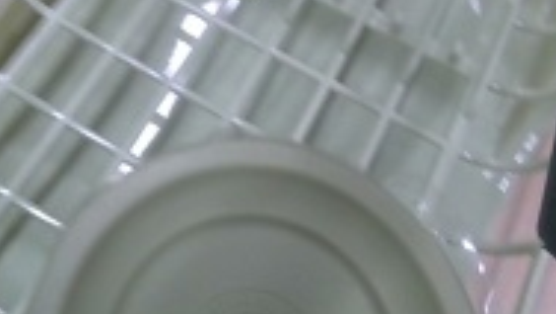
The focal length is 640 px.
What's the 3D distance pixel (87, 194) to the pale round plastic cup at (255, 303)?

About 11.0cm.

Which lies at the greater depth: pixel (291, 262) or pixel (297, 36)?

Pixel (297, 36).

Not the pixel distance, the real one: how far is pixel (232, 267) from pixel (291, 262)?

About 1.1cm.

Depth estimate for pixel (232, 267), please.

About 11.9cm.

